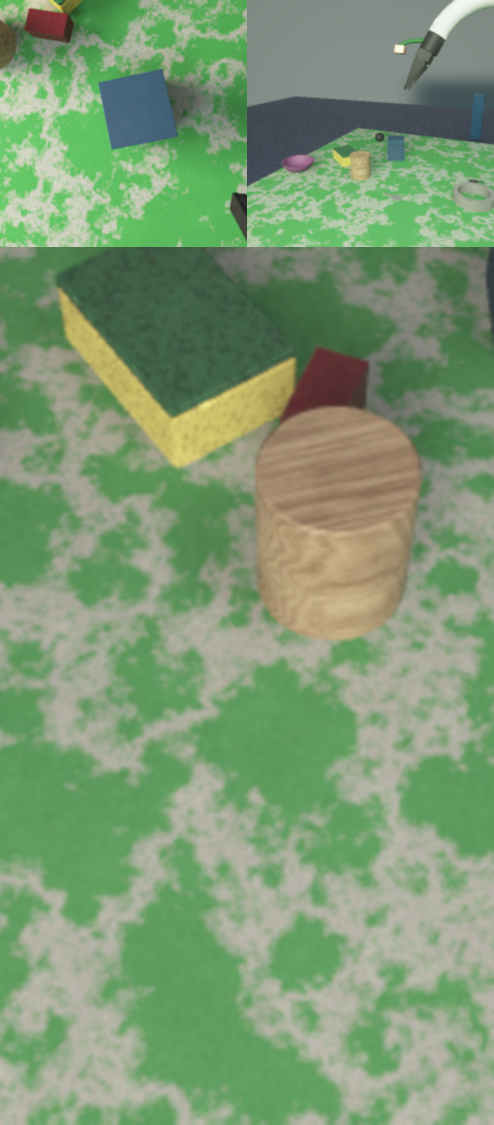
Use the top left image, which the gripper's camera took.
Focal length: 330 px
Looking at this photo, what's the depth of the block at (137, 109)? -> 0.279m
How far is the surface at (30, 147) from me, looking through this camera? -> 0.362m
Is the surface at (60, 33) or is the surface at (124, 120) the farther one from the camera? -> the surface at (60, 33)
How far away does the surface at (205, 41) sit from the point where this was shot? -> 0.350m
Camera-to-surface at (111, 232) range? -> 0.358m
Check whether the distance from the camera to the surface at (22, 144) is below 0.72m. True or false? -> true
